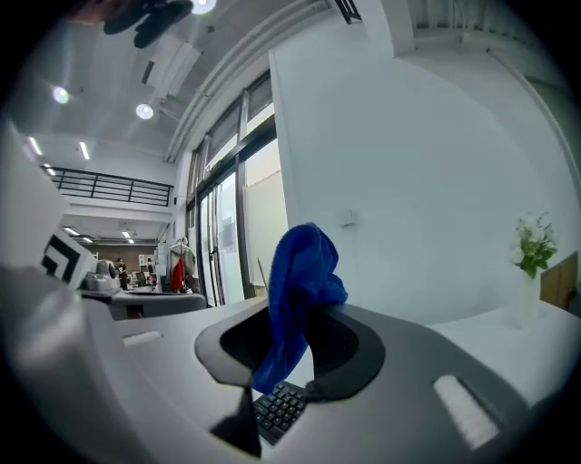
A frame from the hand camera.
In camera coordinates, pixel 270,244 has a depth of 1459 mm.
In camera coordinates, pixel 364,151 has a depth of 646 mm.
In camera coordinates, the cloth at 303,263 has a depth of 86 mm.
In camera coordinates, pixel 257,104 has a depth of 1914 mm.
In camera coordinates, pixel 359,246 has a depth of 648 mm.
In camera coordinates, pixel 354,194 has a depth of 677 mm.
